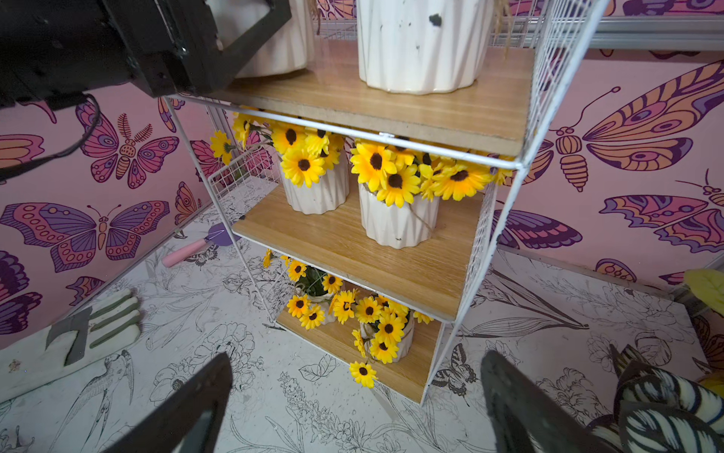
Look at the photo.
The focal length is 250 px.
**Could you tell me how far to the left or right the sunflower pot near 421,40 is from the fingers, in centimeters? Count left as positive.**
-3.7

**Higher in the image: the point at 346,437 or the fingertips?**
the fingertips

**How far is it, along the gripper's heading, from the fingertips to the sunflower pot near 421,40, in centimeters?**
11.4

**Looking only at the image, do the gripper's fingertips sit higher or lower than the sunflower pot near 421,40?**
lower

